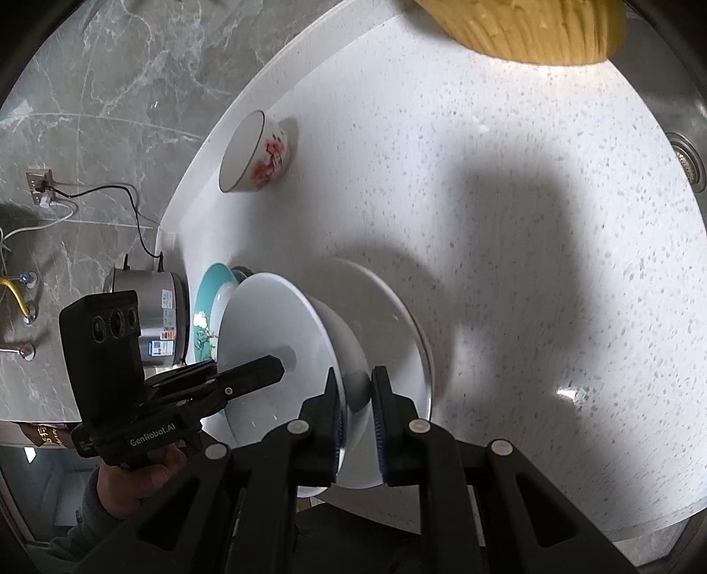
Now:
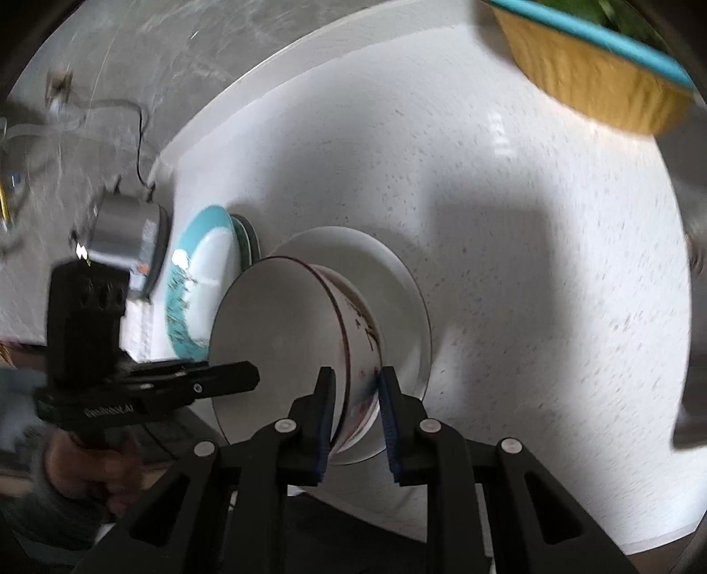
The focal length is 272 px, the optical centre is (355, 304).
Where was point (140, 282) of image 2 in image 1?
[171, 348]
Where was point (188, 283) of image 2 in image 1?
[212, 340]
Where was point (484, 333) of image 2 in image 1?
[492, 324]
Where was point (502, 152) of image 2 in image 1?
[462, 131]
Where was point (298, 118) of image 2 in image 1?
hidden
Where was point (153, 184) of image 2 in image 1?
[160, 253]
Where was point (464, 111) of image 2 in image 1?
[415, 103]
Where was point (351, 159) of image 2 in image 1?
[325, 186]
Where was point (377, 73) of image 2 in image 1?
[328, 94]
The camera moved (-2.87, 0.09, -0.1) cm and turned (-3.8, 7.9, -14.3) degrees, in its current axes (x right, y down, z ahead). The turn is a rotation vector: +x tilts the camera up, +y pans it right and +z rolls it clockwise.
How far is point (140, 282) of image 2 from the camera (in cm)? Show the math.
In image 1: (171, 348)
Lens distortion: too large to triangulate
Depth by eye ≈ 46.7 cm
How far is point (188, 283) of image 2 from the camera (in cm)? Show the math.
In image 1: (212, 340)
Lens distortion: too large to triangulate
Depth by eye ≈ 37.1 cm
